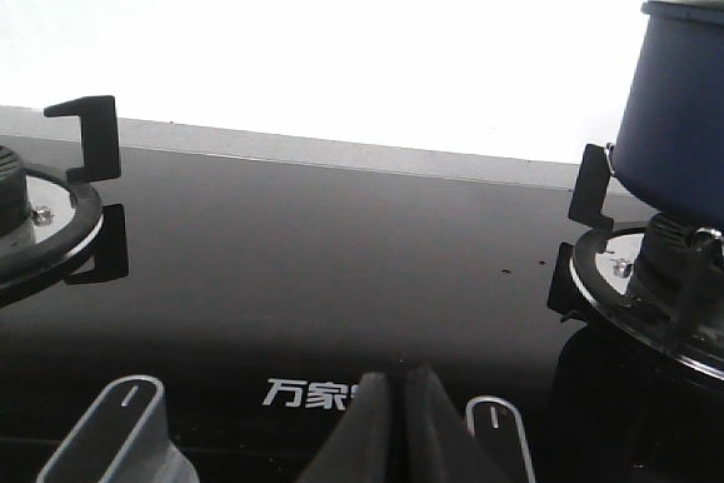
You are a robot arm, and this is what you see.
How far off is the pot at pixel (718, 118) from the hand's fingertips?

roughly 20.1 cm

